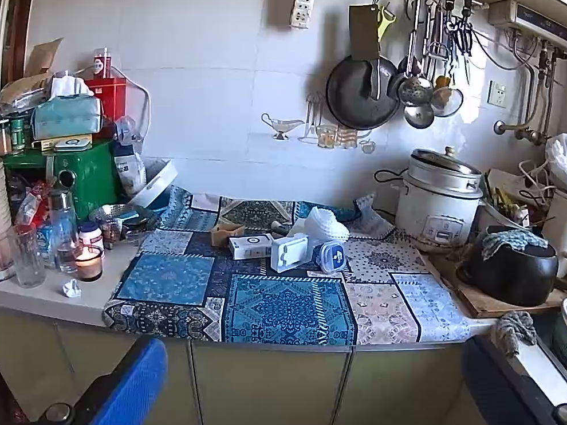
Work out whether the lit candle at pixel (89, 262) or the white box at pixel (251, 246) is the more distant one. white box
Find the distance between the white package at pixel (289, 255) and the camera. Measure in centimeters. 83
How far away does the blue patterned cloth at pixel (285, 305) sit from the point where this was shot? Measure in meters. 0.71
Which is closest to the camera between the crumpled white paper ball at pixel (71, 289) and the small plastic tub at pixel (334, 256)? crumpled white paper ball
